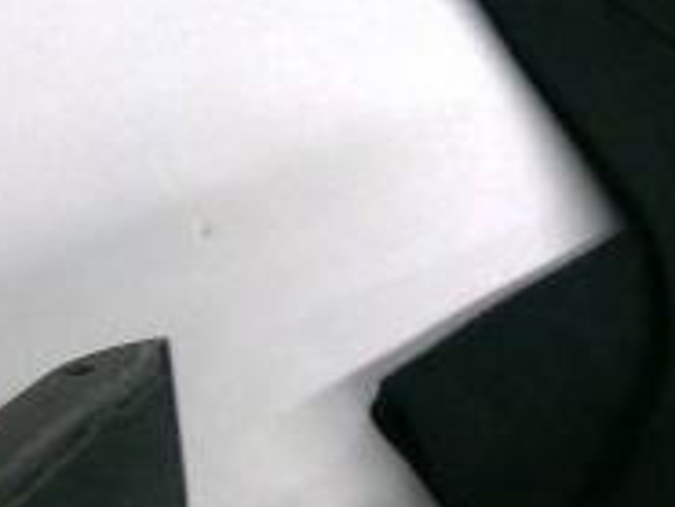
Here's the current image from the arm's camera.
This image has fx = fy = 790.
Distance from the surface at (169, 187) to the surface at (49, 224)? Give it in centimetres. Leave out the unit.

2.2

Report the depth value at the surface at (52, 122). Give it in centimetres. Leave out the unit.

16.0

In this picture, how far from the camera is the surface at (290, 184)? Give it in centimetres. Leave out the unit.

16.4

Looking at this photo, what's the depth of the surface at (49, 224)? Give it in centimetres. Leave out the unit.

14.9

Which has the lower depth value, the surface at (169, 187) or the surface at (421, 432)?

surface at (421, 432)

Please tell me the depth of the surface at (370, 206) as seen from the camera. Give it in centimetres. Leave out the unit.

16.6

